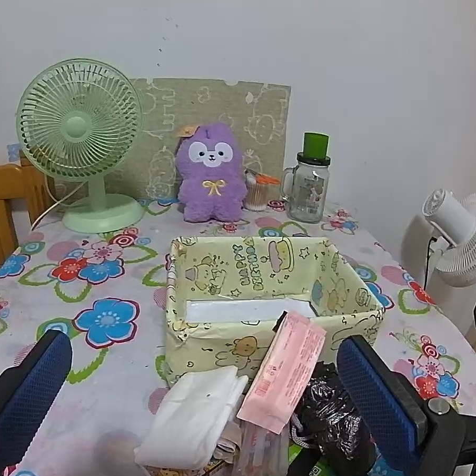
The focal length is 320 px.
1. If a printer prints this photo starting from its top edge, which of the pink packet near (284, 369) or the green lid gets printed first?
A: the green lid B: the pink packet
A
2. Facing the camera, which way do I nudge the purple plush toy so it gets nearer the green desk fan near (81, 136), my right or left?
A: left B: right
B
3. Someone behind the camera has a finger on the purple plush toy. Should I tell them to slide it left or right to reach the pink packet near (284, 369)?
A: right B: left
A
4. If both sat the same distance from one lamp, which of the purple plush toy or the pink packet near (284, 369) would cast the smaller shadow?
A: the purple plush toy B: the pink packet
B
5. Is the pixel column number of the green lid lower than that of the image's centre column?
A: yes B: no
B
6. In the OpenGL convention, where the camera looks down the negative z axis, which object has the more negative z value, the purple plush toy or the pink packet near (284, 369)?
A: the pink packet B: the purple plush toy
B
